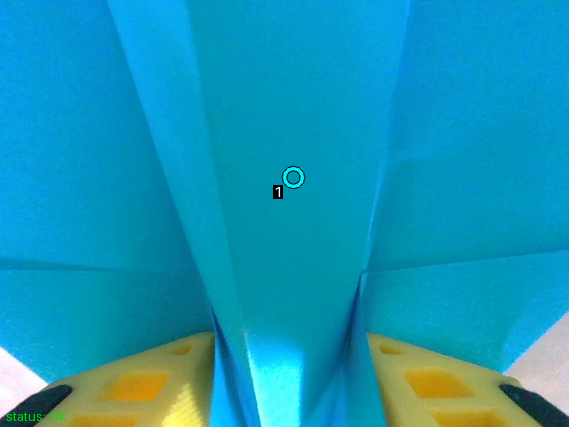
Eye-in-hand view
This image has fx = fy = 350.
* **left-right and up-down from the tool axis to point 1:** right: 0.1 cm; up: 5.2 cm
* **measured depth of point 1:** 6.1 cm
